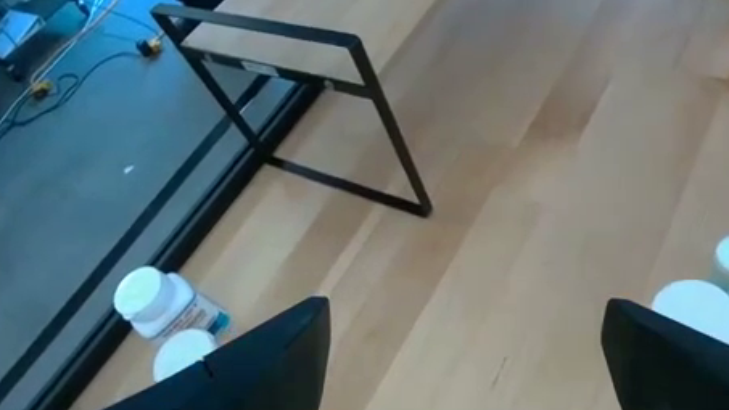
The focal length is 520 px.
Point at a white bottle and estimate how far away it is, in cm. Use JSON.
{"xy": [158, 301], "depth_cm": 38.0}
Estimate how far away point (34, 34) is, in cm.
281.8
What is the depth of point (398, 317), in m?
0.41
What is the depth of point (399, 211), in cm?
46.2
